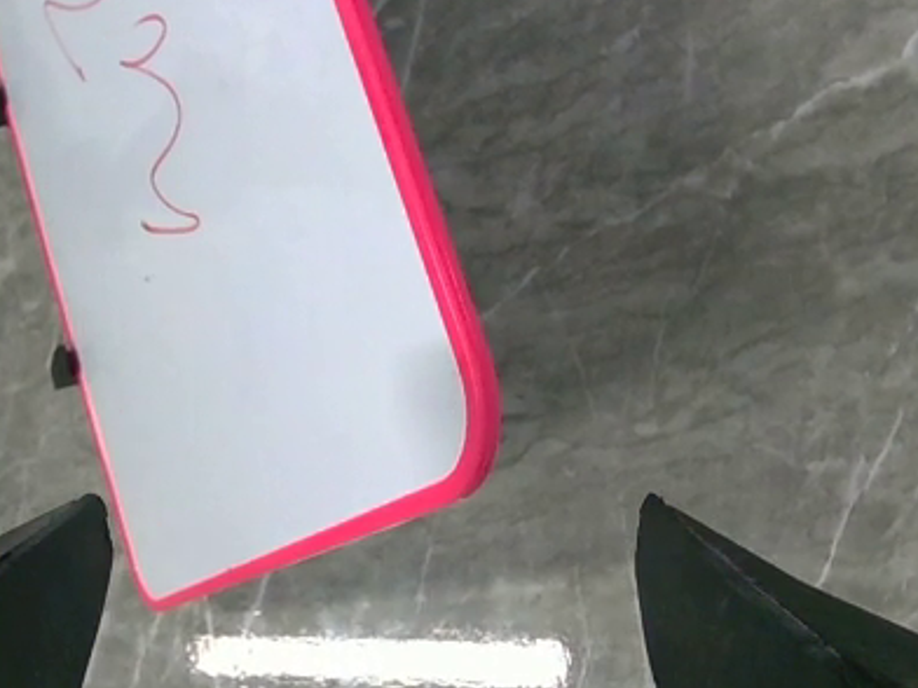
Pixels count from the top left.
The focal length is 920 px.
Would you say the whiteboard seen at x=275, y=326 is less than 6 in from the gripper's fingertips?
Yes
